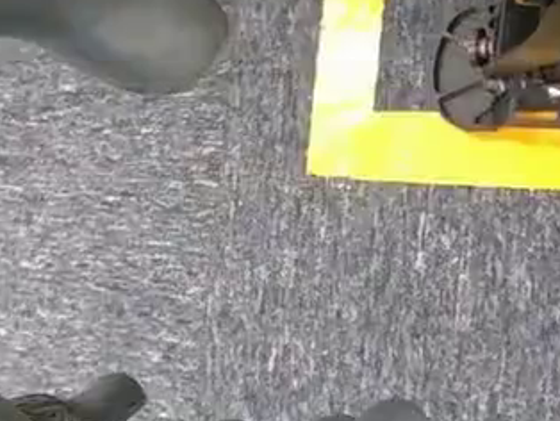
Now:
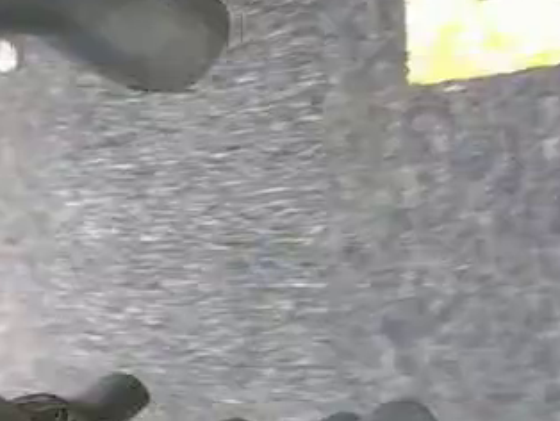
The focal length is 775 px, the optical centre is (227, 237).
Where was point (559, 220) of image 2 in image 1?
[417, 326]
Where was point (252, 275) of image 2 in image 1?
[126, 322]
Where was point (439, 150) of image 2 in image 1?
[321, 240]
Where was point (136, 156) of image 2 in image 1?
[28, 180]
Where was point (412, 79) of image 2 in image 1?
[308, 168]
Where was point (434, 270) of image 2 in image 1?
[299, 350]
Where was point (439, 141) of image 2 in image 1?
[323, 232]
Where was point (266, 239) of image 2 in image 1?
[145, 290]
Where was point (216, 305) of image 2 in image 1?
[87, 344]
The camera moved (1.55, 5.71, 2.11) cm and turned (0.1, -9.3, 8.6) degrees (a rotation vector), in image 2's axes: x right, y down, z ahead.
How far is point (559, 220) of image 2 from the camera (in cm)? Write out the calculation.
Match in image 1: (417, 326)
Lens distortion: small
With the camera's turn undone = (417, 326) rotated by (-0.1, 9.3, -8.6) degrees = (569, 292)
Parallax in y = 292 − 220 = 72 px
Pixels from centre = 292 − 237 = 55 px
Depth = (focal length × move down − pixels from centre × move ahead) / parallax = (775 × 5.71 − 55 × 2.11) / 72 = (4425.25 − 116.05) / 72 = 4309.2 / 72 = 59.8 cm
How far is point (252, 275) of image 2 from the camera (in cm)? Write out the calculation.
Match in image 1: (126, 322)
Lens distortion: small
With the camera's turn undone = (126, 322) rotated by (-0.1, 9.3, -8.6) degrees = (266, 327)
Parallax in y = 327 − 275 = 52 px
Pixels from centre = 327 − 237 = 90 px
Depth = (focal length × move down − pixels from centre × move ahead) / parallax = (775 × 5.71 − 90 × 2.11) / 52 = (4425.25 − 189.9) / 52 = 4235.35 / 52 = 81.4 cm
